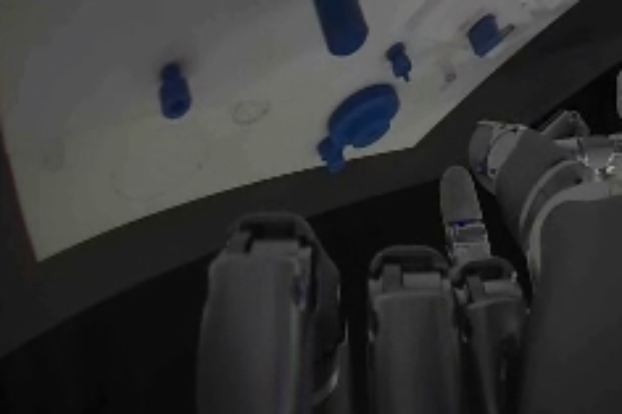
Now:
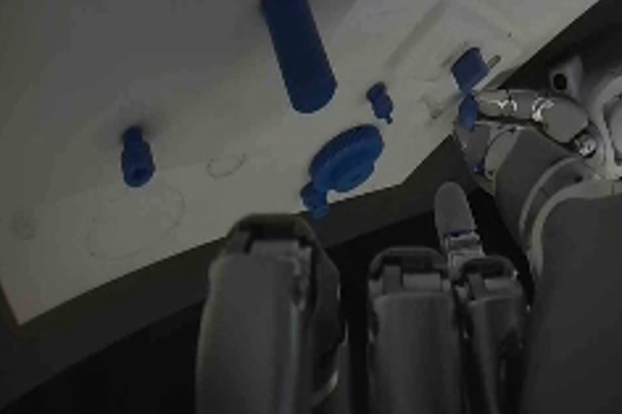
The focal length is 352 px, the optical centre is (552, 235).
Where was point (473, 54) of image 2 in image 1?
[488, 20]
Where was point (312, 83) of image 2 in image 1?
[346, 28]
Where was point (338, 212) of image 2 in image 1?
[353, 169]
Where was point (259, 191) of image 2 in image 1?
[279, 142]
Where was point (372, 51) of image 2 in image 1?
[395, 11]
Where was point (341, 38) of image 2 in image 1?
out of view
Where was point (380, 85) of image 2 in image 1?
[400, 45]
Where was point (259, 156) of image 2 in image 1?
[282, 106]
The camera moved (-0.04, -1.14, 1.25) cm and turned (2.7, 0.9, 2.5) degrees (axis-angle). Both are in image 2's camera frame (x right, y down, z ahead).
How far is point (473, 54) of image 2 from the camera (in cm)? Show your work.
Same point in image 1: (488, 20)
Lens distortion: too large to triangulate
Estimated depth ≈ 23.9 cm
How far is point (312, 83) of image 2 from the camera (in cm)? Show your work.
Same point in image 1: (346, 28)
Lens distortion: too large to triangulate
Estimated depth ≈ 9.1 cm
